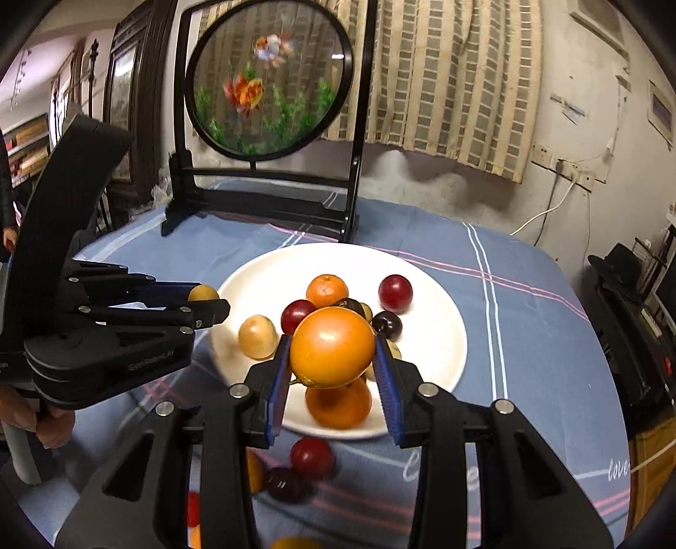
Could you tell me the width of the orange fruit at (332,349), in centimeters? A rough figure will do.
4 centimeters
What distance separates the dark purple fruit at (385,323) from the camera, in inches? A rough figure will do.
10 inches
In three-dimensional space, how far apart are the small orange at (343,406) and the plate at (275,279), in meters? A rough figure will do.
0.20 meters
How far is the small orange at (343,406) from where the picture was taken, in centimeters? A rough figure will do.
15 centimeters
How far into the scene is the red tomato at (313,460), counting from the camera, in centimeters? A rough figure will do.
14 centimeters
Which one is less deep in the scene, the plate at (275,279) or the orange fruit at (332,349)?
The orange fruit
